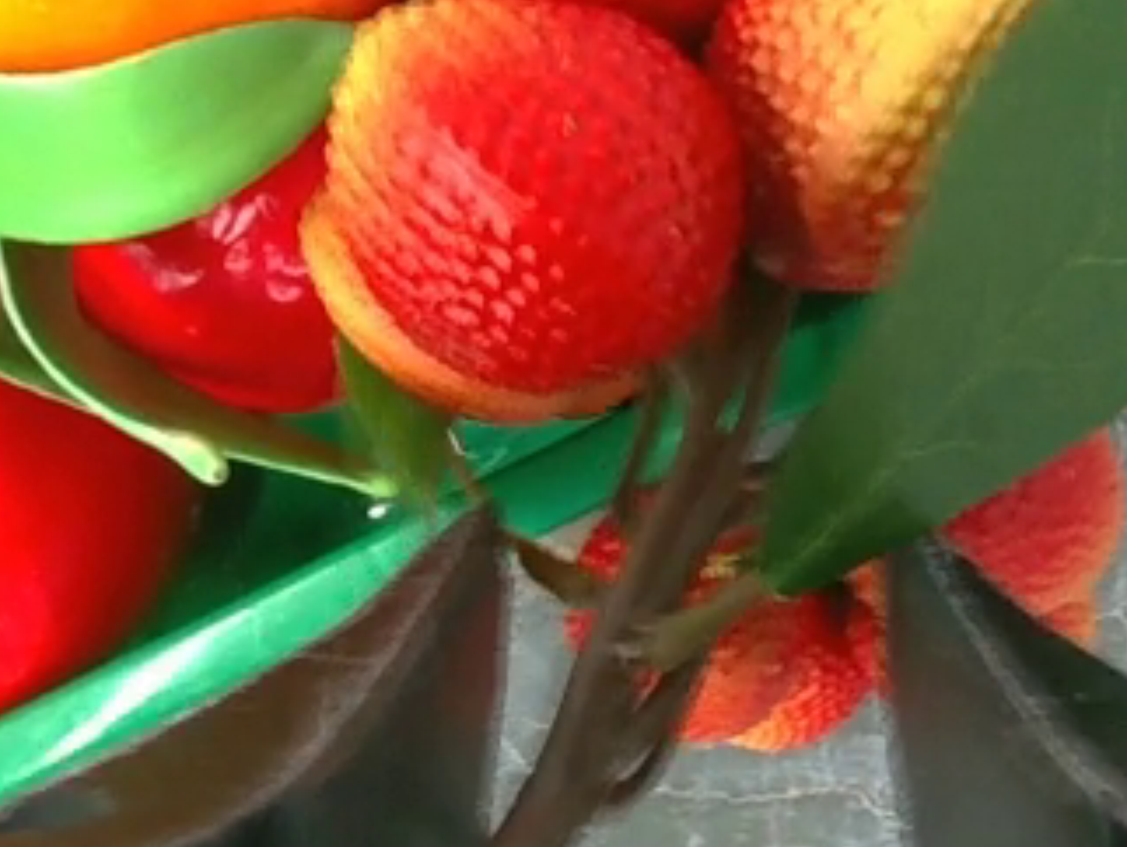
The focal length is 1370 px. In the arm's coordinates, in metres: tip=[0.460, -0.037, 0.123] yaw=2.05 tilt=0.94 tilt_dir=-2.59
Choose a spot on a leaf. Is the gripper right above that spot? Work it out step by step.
Leaf: pixel (1055, 271)
Where the gripper would land: (693, 551)
Offset right in the picture ≈ 0.037 m
Offset up in the picture ≈ 0.027 m
Picture right, in the arm's axes = (cos(yaw), sin(yaw)) = (cos(2.05), sin(2.05)) = (-0.461, 0.887)
Picture up, in the arm's axes = (-sin(yaw), cos(yaw)) = (-0.887, -0.461)
Move = offset right · picture right + offset up · picture up = 0.037 · (-0.461, 0.887) + 0.027 · (-0.887, -0.461) = (-0.041, 0.020) m
Target = tip + move = (0.460, -0.037) + (-0.041, 0.020) = (0.419, -0.017) m
Length of the move = √((-0.041)² + 0.020²) = 0.046 m
Lined up (within 0.02 m)? 0.046 ≥ 0.02, so no
